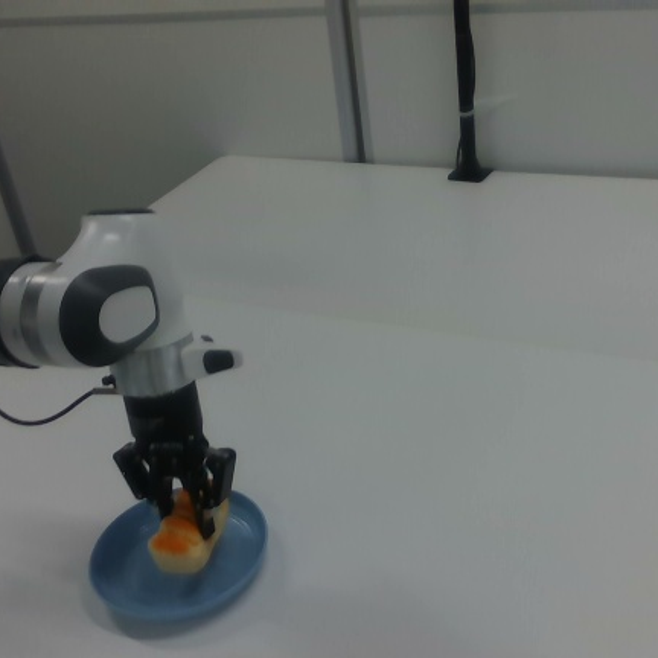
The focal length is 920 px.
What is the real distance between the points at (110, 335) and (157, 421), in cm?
13.8
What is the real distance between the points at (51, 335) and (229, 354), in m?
0.195
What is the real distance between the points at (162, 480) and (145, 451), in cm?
3.9
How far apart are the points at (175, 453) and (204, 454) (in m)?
0.031
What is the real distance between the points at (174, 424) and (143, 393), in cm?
4.6
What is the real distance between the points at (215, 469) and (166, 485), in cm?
8.1
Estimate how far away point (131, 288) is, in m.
0.826
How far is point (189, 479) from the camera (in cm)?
95.4
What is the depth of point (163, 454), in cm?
96.3
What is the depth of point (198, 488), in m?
0.963
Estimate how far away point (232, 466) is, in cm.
95.9
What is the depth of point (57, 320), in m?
0.786
